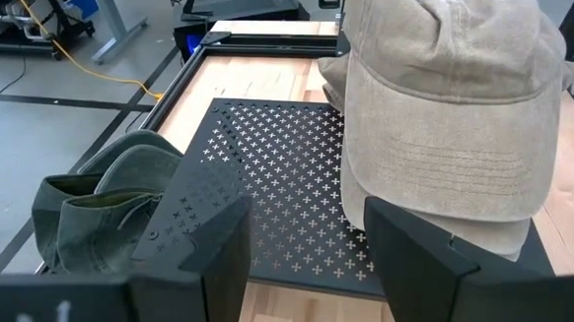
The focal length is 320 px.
which is deeper the spot at 510,114 or the spot at 268,13
Answer in JSON.
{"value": "spot at 268,13"}
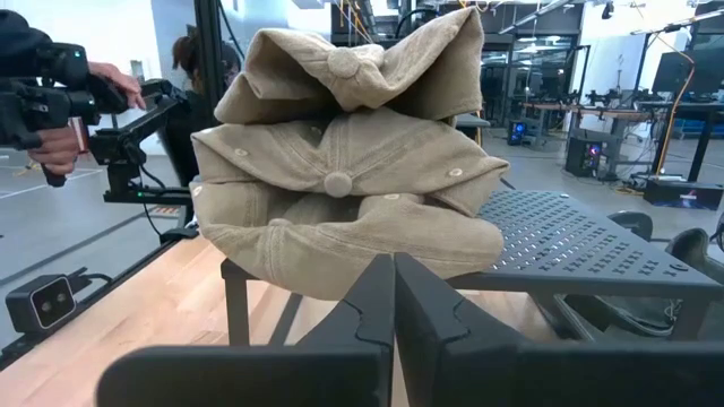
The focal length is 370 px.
which is deeper the spot at 404,201 or the spot at 493,98
Answer in JSON.
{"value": "spot at 493,98"}
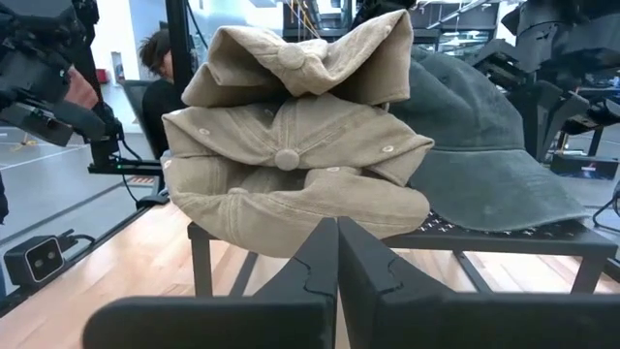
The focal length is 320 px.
which is deeper the spot at 579,233 or the spot at 279,156
Answer in JSON.
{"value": "spot at 579,233"}
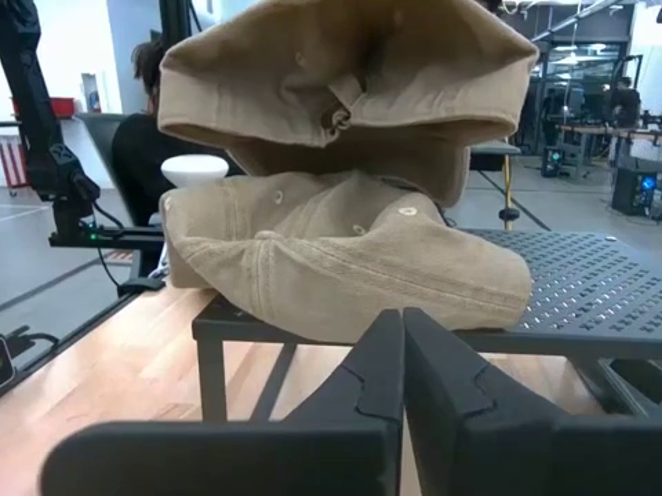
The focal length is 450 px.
which is deeper the spot at 375,371 or the spot at 626,205
Answer in JSON.
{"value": "spot at 626,205"}
